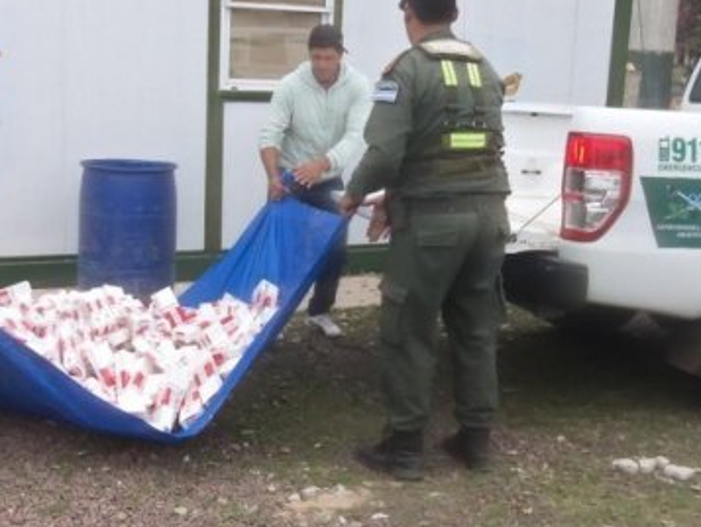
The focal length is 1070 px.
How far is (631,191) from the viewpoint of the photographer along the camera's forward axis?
439 cm

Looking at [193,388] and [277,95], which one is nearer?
[193,388]

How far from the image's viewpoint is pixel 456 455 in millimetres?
4379

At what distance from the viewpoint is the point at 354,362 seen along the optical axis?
18.6 ft

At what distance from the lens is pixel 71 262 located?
644 centimetres

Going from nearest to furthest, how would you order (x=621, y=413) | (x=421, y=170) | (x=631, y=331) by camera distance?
1. (x=421, y=170)
2. (x=621, y=413)
3. (x=631, y=331)

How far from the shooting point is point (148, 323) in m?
4.69

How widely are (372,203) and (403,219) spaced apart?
349mm

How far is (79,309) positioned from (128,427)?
35.0 inches

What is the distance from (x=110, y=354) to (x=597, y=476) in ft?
6.47

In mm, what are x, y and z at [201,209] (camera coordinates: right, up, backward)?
(-950, 343, -6801)

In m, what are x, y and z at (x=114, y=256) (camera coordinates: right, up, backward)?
(-1.32, 0.04, -5.98)

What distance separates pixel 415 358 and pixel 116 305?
1.50 m

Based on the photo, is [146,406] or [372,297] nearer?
[146,406]

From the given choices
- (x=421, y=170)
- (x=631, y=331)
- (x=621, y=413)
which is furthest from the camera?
(x=631, y=331)

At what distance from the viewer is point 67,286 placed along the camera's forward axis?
6469 mm

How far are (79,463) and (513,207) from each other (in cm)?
227

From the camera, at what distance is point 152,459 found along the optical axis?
416 cm

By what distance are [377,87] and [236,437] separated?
158 centimetres

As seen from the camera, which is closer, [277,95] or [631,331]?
[277,95]

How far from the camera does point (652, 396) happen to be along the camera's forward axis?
5.32 m

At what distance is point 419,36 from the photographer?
13.5ft

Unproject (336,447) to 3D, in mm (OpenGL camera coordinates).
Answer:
(-58, -754, -4455)
